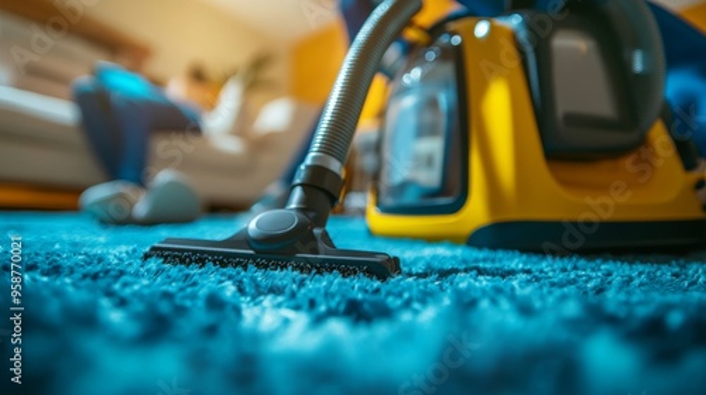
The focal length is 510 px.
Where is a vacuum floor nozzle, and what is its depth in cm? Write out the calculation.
Pixel: (274, 260)
Edges: (150, 248), (398, 263)
Size in the image = √((398 − 150)² + (263 − 248)²) = 248 px
True size ≈ 26.5 cm
Distance from the camera = focal length × true size / size in the image = 510 × 26.5 / 248 = 54.5 cm
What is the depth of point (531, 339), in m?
0.326
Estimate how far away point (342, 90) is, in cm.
66.8
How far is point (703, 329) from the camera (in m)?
0.344
